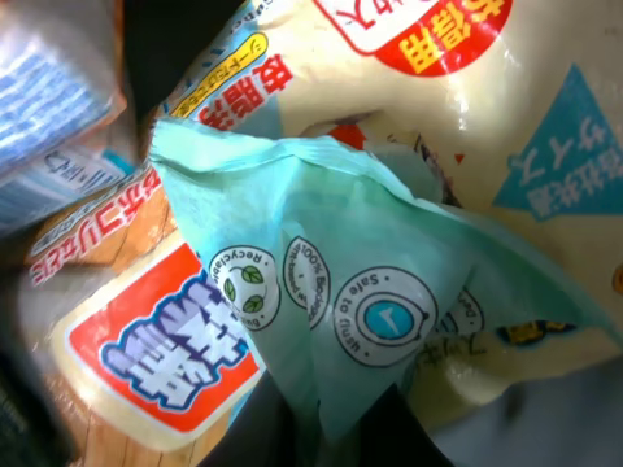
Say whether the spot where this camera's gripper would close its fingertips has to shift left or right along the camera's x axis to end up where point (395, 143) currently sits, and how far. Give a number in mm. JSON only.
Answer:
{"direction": "right", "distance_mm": 17}

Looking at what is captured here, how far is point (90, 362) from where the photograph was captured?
98 mm

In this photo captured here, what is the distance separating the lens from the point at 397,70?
0.09m

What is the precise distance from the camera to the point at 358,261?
0.226 feet

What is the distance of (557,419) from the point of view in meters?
0.12

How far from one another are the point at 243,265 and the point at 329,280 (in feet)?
0.05

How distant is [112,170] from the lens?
0.09 m

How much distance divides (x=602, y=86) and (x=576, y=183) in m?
0.02

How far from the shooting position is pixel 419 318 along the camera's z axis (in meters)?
0.07

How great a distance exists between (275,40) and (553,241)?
7.2cm

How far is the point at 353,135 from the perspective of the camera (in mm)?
87

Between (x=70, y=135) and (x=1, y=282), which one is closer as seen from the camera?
(x=70, y=135)

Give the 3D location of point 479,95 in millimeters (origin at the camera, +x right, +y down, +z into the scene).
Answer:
(34, -28, 84)

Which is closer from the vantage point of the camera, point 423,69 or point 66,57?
point 66,57

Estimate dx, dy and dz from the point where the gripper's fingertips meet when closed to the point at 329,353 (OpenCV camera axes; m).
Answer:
(0.003, -0.014, -0.026)

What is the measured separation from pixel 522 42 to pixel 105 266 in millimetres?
99

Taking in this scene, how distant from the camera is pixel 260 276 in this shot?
0.245ft

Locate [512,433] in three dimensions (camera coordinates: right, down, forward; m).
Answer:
(0.060, 0.060, 0.124)

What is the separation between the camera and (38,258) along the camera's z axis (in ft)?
0.33

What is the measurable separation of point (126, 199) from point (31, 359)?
0.146ft

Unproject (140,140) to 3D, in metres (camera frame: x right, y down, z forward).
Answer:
(-0.038, -0.020, 0.093)

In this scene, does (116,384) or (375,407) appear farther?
(116,384)

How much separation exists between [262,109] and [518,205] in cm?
5.7

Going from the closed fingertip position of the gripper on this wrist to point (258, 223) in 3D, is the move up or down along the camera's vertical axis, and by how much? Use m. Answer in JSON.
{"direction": "up", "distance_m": 0.036}

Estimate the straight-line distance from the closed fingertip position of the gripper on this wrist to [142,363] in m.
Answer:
0.04
